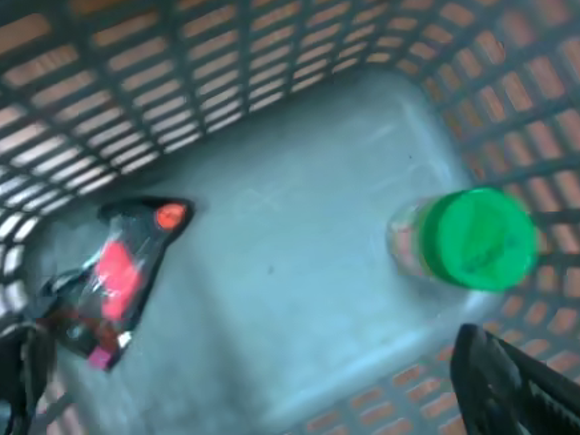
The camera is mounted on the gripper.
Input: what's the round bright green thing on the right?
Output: It looks like the lid of a small container.
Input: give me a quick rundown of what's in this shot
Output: A gripper's view down into a plastic basket with slotted sides, holding a container with a green lid and a crumpled black and red packet.
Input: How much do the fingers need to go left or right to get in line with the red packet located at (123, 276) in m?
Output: 0.094 to the left
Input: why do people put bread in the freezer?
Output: Freezing slows mold and staling, so the bread keeps much longer.
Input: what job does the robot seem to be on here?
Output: picking or placing items in a basket
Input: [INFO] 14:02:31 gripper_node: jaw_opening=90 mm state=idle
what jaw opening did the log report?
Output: The log reported a jaw opening of 90 mm.
